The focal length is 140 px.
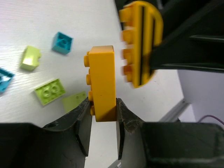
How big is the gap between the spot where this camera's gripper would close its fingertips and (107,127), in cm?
21.4

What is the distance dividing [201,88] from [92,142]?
632 millimetres

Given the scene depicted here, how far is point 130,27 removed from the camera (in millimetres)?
100

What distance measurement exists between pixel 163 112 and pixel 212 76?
32.7 centimetres

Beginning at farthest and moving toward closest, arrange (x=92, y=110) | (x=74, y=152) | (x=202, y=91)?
(x=202, y=91), (x=92, y=110), (x=74, y=152)

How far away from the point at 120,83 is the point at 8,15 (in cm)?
28.5

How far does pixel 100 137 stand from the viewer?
0.325 metres

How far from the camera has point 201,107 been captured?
705 mm

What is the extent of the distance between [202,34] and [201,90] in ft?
2.321

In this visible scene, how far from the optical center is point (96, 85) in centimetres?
11.2

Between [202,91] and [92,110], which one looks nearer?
[92,110]

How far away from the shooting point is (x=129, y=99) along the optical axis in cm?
41.3

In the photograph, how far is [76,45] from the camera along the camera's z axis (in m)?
0.317

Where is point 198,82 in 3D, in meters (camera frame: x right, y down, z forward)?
(0.448, -0.013, 0.680)

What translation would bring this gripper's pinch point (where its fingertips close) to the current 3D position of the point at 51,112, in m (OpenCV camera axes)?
(-0.104, 0.036, 0.110)

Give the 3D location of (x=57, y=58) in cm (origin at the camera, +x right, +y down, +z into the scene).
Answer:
(-10.7, -5.6, 28.2)

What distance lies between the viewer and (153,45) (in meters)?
0.101

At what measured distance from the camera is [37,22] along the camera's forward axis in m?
0.265

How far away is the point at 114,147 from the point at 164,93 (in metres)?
0.322

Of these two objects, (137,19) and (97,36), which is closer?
(137,19)

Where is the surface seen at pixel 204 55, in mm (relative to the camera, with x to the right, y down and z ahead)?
(75, -23, 108)

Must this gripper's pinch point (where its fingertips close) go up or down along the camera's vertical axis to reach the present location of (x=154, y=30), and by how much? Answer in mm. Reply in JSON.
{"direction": "up", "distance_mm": 56}

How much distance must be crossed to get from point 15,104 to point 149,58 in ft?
0.744

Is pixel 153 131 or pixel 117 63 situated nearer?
pixel 153 131

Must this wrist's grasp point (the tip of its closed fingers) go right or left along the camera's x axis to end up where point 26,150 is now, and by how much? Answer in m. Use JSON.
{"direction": "left", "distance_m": 0.018}

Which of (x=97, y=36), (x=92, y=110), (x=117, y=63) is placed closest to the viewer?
(x=92, y=110)

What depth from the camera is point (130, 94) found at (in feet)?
1.381
